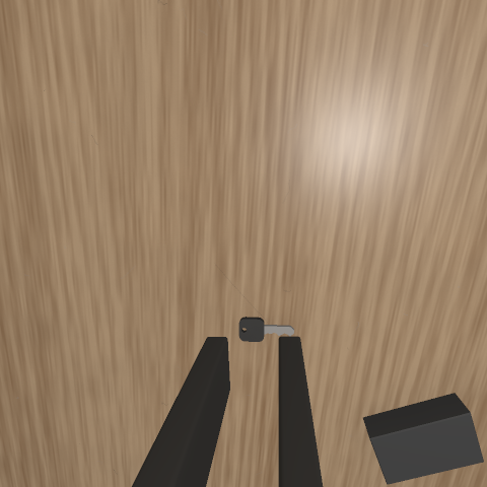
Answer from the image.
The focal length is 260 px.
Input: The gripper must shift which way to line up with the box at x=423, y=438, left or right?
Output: right
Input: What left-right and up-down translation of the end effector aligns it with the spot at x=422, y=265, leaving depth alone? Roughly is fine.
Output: right: 11 cm; up: 1 cm
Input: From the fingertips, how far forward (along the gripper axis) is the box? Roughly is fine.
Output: 8 cm
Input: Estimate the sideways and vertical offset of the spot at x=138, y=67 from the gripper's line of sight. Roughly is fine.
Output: left: 8 cm; up: 14 cm
